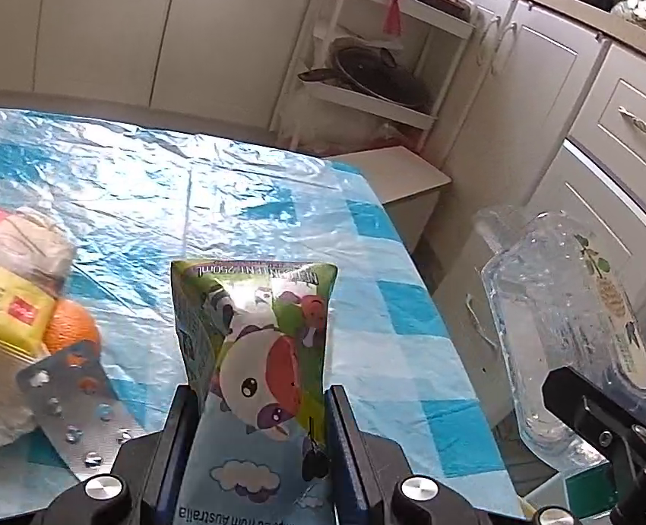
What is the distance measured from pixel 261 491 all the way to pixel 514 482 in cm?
90.4

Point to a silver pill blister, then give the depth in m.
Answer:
(77, 411), 0.188 m

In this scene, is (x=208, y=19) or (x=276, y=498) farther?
(x=208, y=19)

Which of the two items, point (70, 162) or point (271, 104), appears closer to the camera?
point (70, 162)

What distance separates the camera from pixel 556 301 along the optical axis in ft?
0.601

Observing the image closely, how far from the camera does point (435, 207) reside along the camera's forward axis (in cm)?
119.0

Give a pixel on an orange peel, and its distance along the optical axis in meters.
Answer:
[73,331], 0.210 meters

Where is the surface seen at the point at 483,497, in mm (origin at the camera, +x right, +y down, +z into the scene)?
(99, 134, 239)

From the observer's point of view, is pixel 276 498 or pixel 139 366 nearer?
pixel 276 498

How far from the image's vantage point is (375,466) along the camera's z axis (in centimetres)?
8.8

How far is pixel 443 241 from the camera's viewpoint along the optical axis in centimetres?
113.7

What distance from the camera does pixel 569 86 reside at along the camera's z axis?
77.6 centimetres

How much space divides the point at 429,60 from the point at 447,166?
0.341 meters

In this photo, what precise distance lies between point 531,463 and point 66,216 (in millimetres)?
945

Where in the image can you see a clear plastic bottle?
[563, 335]

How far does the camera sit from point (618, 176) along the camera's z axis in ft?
2.190

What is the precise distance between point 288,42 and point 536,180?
0.776 m

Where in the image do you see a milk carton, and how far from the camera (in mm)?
[251,472], 88 mm

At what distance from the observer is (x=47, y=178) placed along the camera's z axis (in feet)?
1.062

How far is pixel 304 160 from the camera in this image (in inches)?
19.26

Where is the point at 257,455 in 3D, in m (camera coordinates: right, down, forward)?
(-0.013, 0.039, 0.089)
